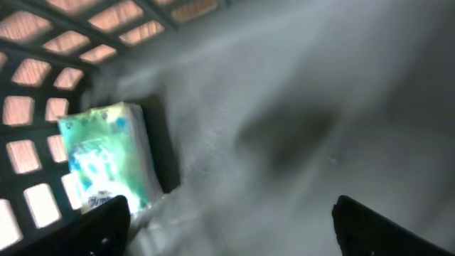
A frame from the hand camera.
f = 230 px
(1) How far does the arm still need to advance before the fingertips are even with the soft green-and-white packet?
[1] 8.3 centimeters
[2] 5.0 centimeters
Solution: 2
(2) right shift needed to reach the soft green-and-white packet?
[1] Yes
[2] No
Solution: 2
